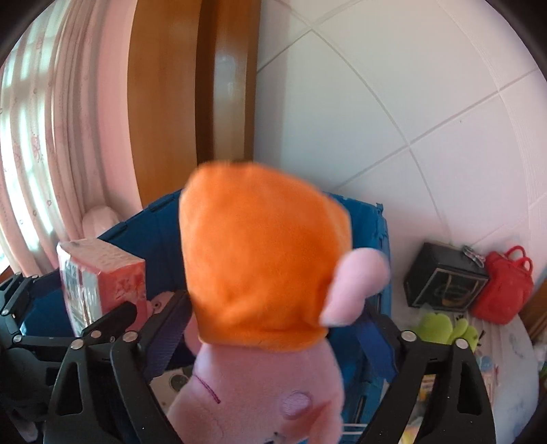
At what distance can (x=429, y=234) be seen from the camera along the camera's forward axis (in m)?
0.56

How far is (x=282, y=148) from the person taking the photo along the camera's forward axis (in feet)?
2.01

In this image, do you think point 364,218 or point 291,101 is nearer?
point 364,218

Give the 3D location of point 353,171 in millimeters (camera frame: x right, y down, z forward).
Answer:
(248, -181, 569)

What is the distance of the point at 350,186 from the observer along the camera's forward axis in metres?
0.59

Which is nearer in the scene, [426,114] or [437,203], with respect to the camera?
[426,114]

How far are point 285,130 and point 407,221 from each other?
0.48 m

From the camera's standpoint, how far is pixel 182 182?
0.63 m

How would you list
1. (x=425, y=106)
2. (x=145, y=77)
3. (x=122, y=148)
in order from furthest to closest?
1. (x=122, y=148)
2. (x=145, y=77)
3. (x=425, y=106)

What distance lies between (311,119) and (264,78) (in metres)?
0.19

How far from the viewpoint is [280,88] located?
0.51m

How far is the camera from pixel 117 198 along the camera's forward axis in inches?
41.39

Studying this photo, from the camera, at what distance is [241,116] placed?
496mm

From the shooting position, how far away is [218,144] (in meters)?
0.55

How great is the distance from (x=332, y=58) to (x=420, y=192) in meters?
0.47

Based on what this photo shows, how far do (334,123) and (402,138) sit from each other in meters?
0.20

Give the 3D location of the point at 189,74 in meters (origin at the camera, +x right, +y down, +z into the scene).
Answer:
(-0.220, -0.434, 0.426)

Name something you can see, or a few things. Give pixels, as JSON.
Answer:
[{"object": "orange hood", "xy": [263, 259]}]
